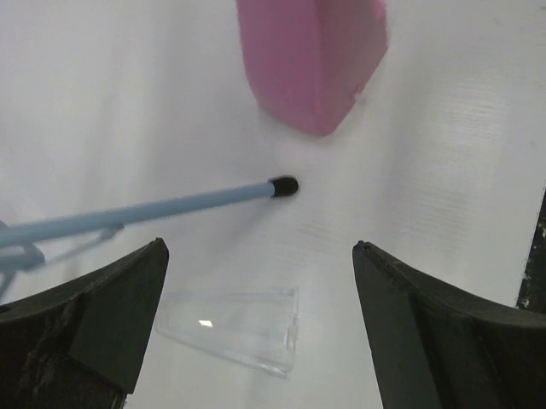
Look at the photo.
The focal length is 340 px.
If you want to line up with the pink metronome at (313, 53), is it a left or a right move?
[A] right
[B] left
[A]
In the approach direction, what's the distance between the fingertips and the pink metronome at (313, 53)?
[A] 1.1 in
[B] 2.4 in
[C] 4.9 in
[C]
